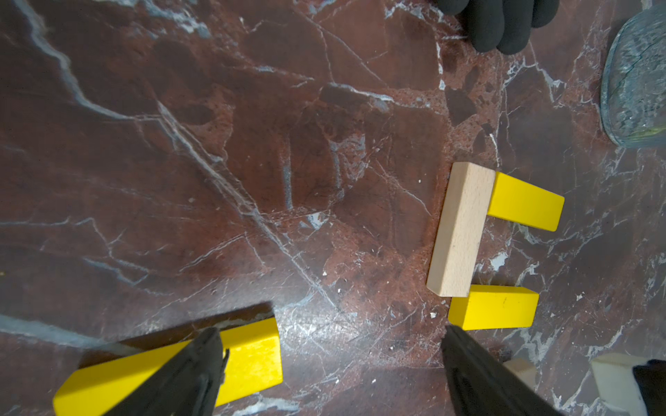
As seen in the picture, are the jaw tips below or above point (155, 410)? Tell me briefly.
The jaw tips appear above point (155, 410) in the picture.
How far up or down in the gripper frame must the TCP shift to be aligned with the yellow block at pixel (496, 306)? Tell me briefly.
You'd move 6.4 cm down.
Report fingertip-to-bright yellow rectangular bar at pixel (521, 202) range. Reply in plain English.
Straight-line range from the fingertips to the bright yellow rectangular bar at pixel (521, 202): 18.0 cm.
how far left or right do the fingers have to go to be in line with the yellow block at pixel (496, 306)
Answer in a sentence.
The left/right gap between the gripper fingers and the yellow block at pixel (496, 306) measures 13.3 cm right.
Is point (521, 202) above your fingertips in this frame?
Yes.
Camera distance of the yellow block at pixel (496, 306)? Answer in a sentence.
Measured from the camera, the yellow block at pixel (496, 306) is 18.8 cm away.
